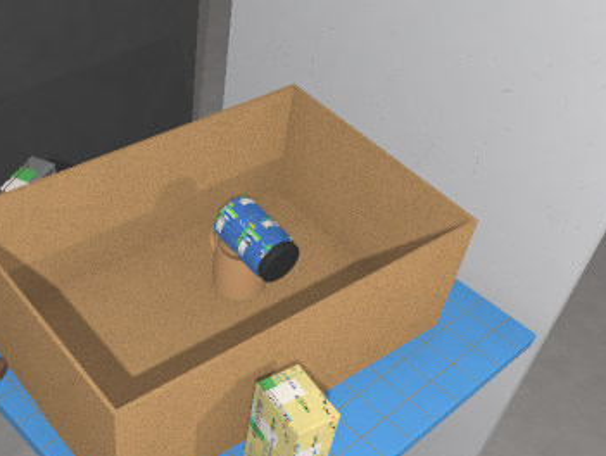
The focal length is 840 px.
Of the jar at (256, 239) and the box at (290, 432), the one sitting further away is the jar.
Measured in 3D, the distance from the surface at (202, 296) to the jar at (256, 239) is 0.6 feet.
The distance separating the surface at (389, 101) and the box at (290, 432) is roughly 2.1 feet.
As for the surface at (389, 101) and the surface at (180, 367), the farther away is the surface at (389, 101).
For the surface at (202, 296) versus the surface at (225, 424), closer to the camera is the surface at (225, 424).
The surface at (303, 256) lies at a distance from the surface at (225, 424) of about 1.4 feet.
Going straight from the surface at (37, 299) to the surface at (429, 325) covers 2.0 feet.
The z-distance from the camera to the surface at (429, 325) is 4.4 feet.
